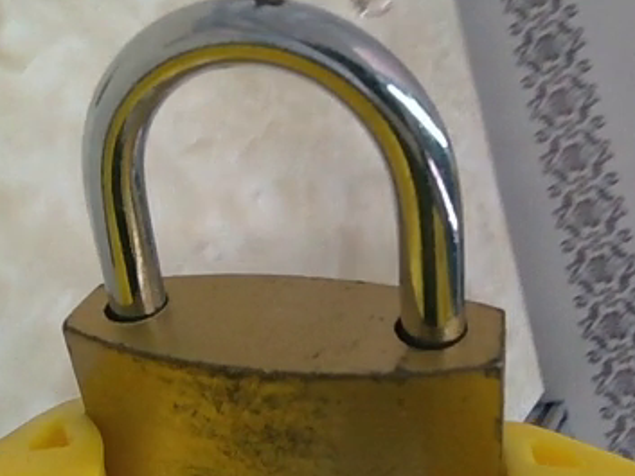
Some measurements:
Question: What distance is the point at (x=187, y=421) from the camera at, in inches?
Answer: Around 3in.

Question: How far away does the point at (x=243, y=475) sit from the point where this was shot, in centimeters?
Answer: Approximately 7cm.

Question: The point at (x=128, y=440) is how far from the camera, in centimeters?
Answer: Somewhere near 8cm.

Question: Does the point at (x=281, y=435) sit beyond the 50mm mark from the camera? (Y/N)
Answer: Y

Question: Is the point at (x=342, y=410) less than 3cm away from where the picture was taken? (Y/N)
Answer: N

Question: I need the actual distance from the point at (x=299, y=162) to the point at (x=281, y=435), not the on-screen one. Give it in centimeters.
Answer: Just about 31cm.

